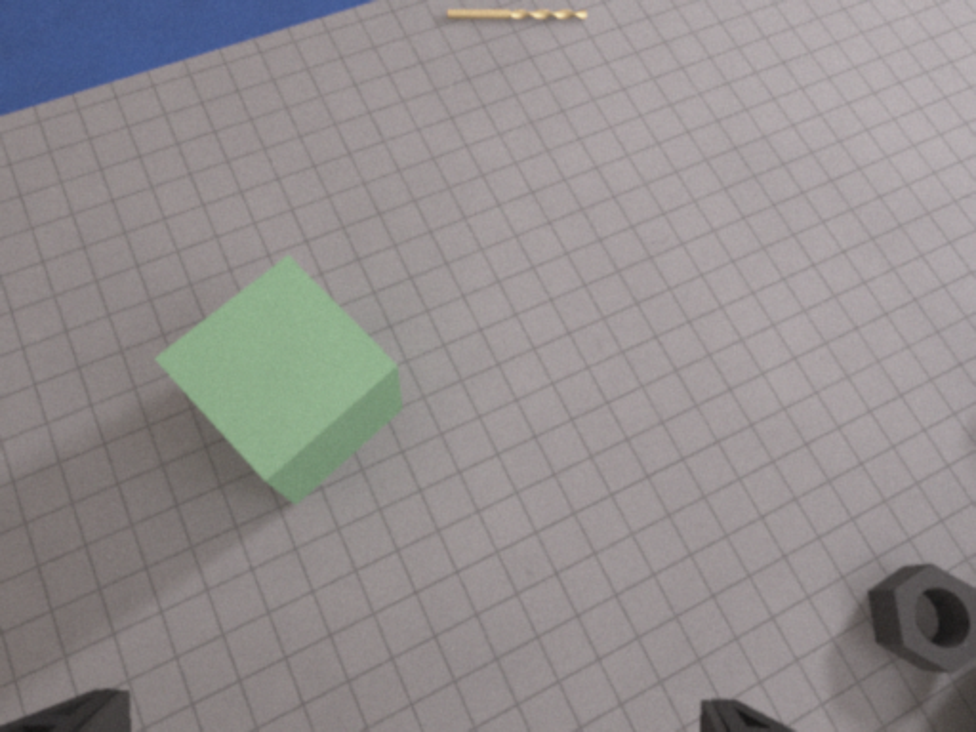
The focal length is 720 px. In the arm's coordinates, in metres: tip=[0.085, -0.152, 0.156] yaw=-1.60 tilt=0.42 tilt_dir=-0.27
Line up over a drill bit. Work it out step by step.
Drill bit: pixel (511, 14)
Where the gripper would land: (417, 683)
Error right in the image ≈ 0.025 m
Error up in the image ≈ 0.235 m
Image right, in the arm's axes = (cos(yaw), sin(yaw)) = (cos(-1.60), sin(-1.60)) = (-0.029, -1.000)
Image up, in the arm's axes = (-sin(yaw), cos(yaw)) = (1.000, -0.029)
Move = error right * image right + error up * image up = 0.025 * (-0.029, -1.000) + 0.235 * (1.000, -0.029) = (0.234, -0.032) m
Goal = tip + move = (0.085, -0.152) + (0.234, -0.032) = (0.319, -0.184) m
Length of the move = sqrt(0.234^2 + (-0.032)^2) = 0.236 m
Lined up before moving (within 0.02 m)? 0.236 >= 0.02, so no
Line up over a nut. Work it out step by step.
Nut: pixel (946, 605)
Where the gripper would land: (417, 683)
Error right in the image ≈ 0.154 m
Error up in the image ≈ 0.023 m
Image right, in the arm's axes = (cos(yaw), sin(yaw)) = (cos(-1.60), sin(-1.60)) = (-0.029, -1.000)
Image up, in the arm's axes = (-sin(yaw), cos(yaw)) = (1.000, -0.029)
Move = error right * image right + error up * image up = 0.154 * (-0.029, -1.000) + 0.023 * (1.000, -0.029) = (0.019, -0.155) m
Goal = tip + move = (0.085, -0.152) + (0.019, -0.155) = (0.104, -0.307) m
Length of the move = sqrt(0.019^2 + (-0.155)^2) = 0.156 m
Lined up before moving (within 0.02 m)? 0.156 >= 0.02, so no
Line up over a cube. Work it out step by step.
Cube: pixel (286, 378)
Where the gripper would land: (417, 683)
Error right in the image ≈ -0.035 m
Error up in the image ≈ 0.074 m
Image right, in the arm's axes = (cos(yaw), sin(yaw)) = (cos(-1.60), sin(-1.60)) = (-0.029, -1.000)
Image up, in the arm's axes = (-sin(yaw), cos(yaw)) = (1.000, -0.029)
Move = error right * image right + error up * image up = -0.035 * (-0.029, -1.000) + 0.074 * (1.000, -0.029) = (0.075, 0.033) m
Goal = tip + move = (0.085, -0.152) + (0.075, 0.033) = (0.160, -0.119) m
Length of the move = sqrt(0.075^2 + 0.033^2) = 0.082 m
Lined up before moving (within 0.02 m)? 0.082 >= 0.02, so no
